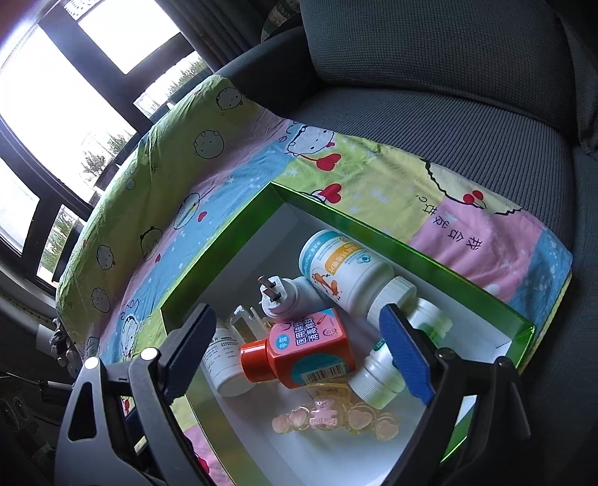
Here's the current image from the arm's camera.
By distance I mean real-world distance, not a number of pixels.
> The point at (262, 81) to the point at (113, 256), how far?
643 mm
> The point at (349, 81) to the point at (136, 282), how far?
746 mm
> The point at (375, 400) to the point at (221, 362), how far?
136 mm
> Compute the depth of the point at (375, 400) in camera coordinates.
121 mm
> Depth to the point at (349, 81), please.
468 mm
